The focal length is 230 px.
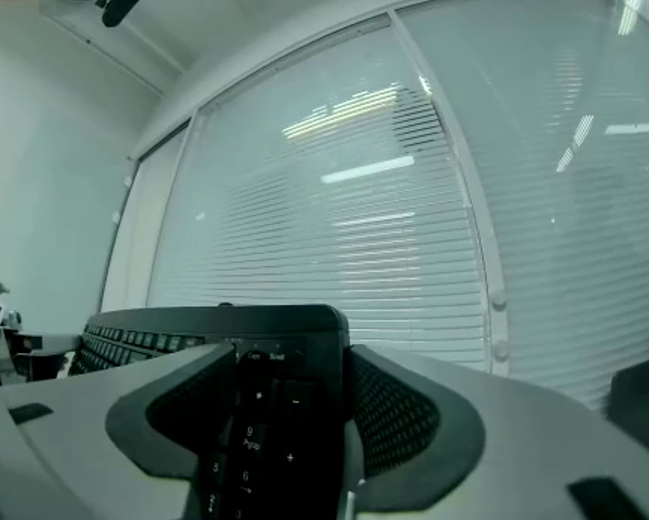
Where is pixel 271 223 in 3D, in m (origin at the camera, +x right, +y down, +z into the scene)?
(-0.164, -0.112, 0.680)

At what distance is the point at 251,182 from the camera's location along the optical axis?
766mm

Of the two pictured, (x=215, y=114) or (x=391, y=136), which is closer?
(x=391, y=136)

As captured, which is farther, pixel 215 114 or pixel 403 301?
pixel 215 114

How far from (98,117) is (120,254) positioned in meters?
1.331

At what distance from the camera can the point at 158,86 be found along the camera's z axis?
163.6 centimetres

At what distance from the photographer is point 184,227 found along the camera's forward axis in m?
0.881

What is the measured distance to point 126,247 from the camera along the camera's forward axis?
1.257 meters

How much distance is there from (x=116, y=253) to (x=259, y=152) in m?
1.481

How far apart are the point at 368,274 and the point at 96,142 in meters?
2.310

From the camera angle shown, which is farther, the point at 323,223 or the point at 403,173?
the point at 323,223

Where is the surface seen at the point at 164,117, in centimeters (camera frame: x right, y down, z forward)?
(-131.3, -116.1, 138.7)

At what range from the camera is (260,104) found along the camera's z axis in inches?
35.10

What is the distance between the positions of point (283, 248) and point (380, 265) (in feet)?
0.909

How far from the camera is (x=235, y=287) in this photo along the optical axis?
0.679 meters

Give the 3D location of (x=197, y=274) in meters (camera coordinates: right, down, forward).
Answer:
(-0.468, 0.062, 0.770)

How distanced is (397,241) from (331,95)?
0.608 metres

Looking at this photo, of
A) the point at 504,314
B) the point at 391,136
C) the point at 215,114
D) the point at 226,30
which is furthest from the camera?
the point at 226,30

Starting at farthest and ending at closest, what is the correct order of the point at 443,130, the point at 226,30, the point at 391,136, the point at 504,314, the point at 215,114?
the point at 226,30 → the point at 215,114 → the point at 391,136 → the point at 443,130 → the point at 504,314

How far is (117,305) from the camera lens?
116.0 centimetres

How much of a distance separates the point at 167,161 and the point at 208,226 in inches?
36.28

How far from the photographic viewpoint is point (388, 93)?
1.979 feet

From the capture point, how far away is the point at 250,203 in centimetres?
74.2
